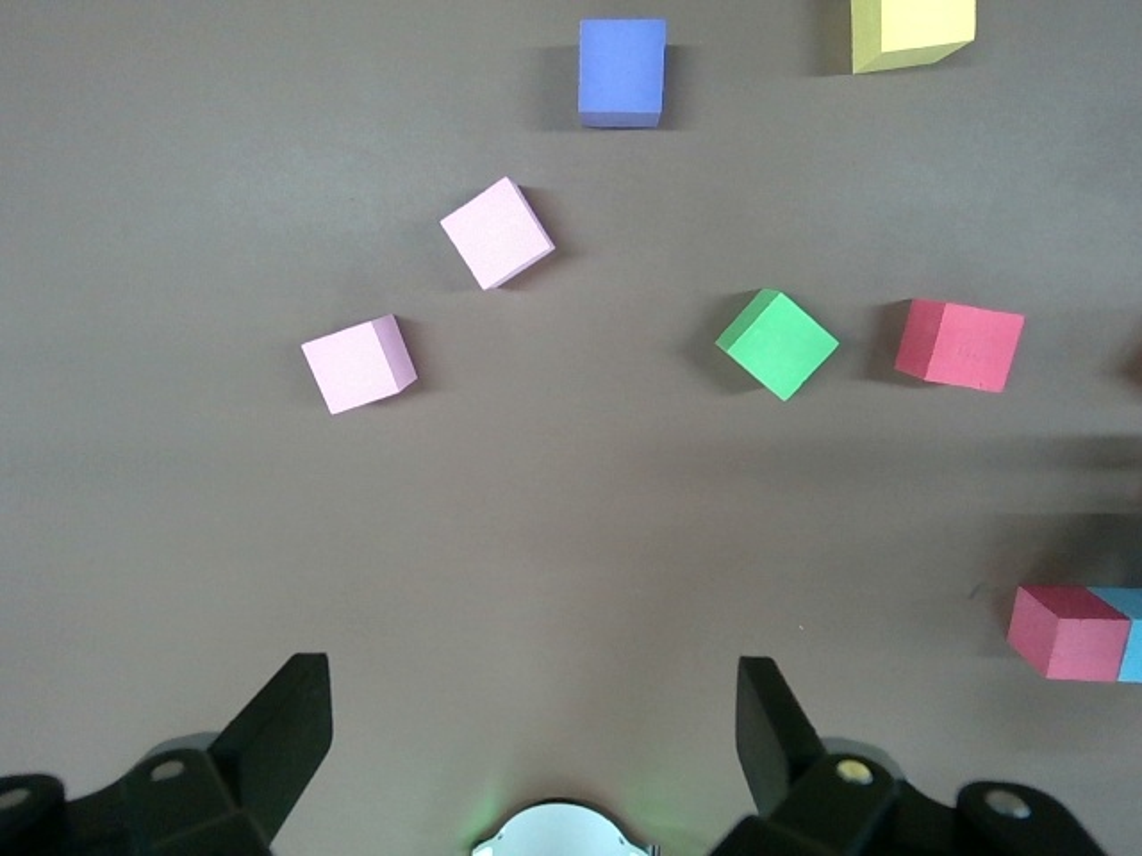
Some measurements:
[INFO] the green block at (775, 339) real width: 7.2 centimeters
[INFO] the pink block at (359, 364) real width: 7.6 centimeters
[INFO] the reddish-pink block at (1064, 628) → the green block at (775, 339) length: 35.2 centimeters
